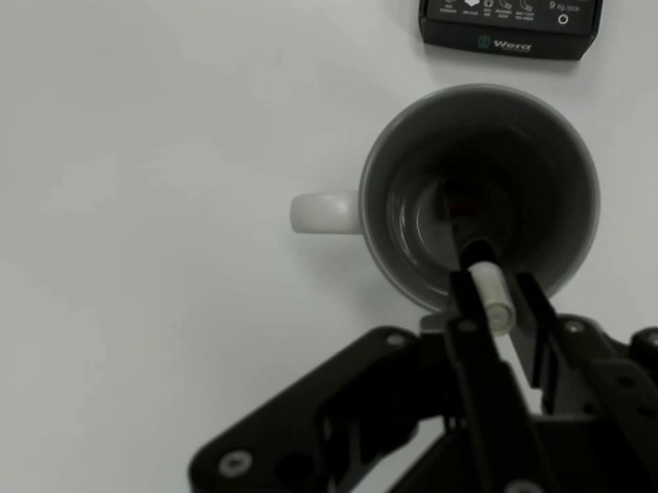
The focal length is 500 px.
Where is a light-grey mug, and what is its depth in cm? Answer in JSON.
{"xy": [479, 132], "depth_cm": 19.9}
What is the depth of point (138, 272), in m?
0.322
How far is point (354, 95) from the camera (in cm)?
31.0
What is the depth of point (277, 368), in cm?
31.7
